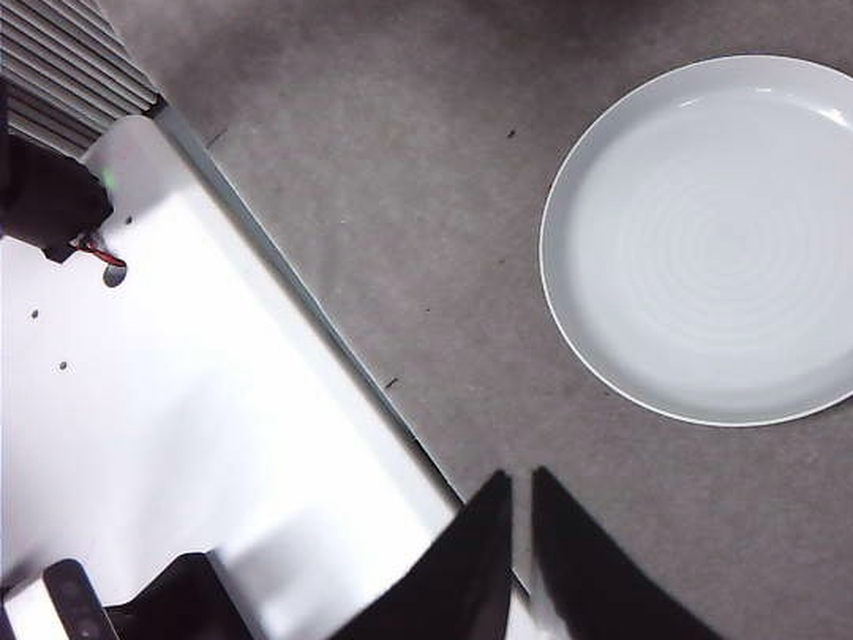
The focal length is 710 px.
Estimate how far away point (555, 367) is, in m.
0.368
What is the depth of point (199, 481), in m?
0.419
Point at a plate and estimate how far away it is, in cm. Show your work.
Pixel: (746, 222)
Edge pixels: (744, 57), (744, 425)
Size in the image = 425 - 57 = 368 px
Real size ≈ 18.4 cm
Depth = focal length · real size / size in the image = 710 · 18.4 / 368 = 35.5 cm
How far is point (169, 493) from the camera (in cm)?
42.3
